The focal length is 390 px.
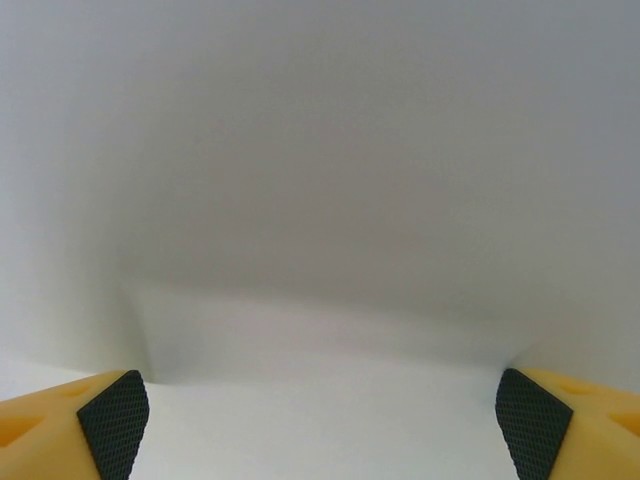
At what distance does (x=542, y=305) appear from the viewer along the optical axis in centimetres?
8.4

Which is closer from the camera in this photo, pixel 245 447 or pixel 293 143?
pixel 293 143

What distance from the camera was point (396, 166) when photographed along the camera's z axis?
0.247 ft

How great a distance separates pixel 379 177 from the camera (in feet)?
0.25

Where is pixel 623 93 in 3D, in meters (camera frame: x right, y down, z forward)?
(0.054, -0.026, 0.068)

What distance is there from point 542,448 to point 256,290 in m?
0.07

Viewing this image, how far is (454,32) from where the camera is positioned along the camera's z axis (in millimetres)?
66

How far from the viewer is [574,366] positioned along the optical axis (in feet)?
0.29

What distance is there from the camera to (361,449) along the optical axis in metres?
0.10

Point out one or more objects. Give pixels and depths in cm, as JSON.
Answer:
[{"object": "paper", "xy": [320, 200], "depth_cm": 7.9}]

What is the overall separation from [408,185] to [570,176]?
0.03 meters

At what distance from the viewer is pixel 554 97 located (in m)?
0.07

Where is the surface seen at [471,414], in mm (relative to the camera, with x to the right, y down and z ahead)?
(38, 42, 96)

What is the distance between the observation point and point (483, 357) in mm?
89

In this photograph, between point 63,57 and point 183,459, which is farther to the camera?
point 183,459

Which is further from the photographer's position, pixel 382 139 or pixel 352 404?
pixel 352 404

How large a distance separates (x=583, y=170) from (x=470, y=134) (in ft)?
0.07

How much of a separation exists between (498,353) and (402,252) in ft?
0.11
